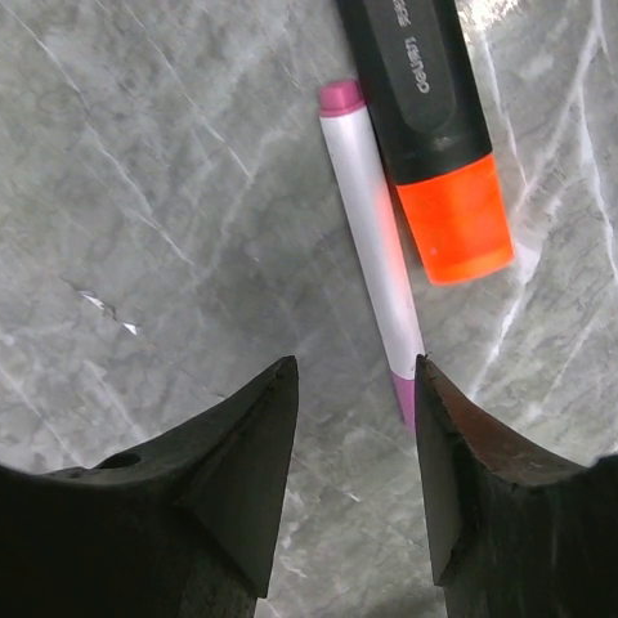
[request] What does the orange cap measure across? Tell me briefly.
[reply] roughly 2.5 centimeters
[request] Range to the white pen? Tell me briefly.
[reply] It's roughly 12.7 centimeters from the lens.
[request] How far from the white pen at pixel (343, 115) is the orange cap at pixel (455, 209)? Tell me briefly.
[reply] About 3.8 centimeters, straight-line.
